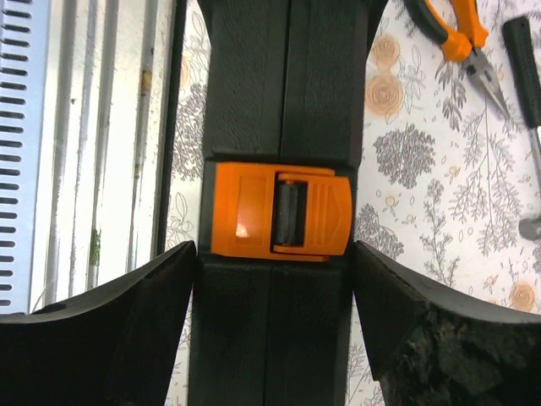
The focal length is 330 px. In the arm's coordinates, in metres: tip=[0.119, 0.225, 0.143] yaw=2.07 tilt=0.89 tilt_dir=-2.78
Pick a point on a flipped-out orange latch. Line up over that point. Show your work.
Flipped-out orange latch: at (245, 213)
Spot straight below the gripper: (271, 248)
Gap right in the picture ≈ -0.014 m
Gap up in the picture ≈ 0.017 m
Picture right, in the arm's axes = (cos(yaw), sin(yaw)) = (cos(2.07), sin(2.07)) = (-0.479, 0.878)
Picture up, in the arm's axes = (-sin(yaw), cos(yaw)) = (-0.878, -0.479)
Move = gap right × picture right + gap up × picture up = -0.014 × (-0.479, 0.878) + 0.017 × (-0.878, -0.479) = (-0.008, -0.020) m
Goal = tip + move = (0.119, 0.225) + (-0.008, -0.020) = (0.111, 0.205) m
Distance to move = √((-0.008)² + (-0.020)²) = 0.022 m
Lined up before moving (within 0.02 m)? 0.022 ≥ 0.02, so no
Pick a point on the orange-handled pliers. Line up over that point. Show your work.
Orange-handled pliers: at (461, 46)
Spot straight below the gripper: (271, 248)
Gap right in the picture ≈ 0.189 m
Gap up in the picture ≈ 0.163 m
Picture right, in the arm's axes = (cos(yaw), sin(yaw)) = (cos(2.07), sin(2.07)) = (-0.479, 0.878)
Picture up, in the arm's axes = (-sin(yaw), cos(yaw)) = (-0.878, -0.479)
Move = gap right × picture right + gap up × picture up = 0.189 × (-0.479, 0.878) + 0.163 × (-0.878, -0.479) = (-0.234, 0.088) m
Goal = tip + move = (0.119, 0.225) + (-0.234, 0.088) = (-0.115, 0.313) m
Distance to move = √((-0.234)² + 0.088²) = 0.250 m
Lined up before moving (within 0.02 m)? 0.250 ≥ 0.02, so no
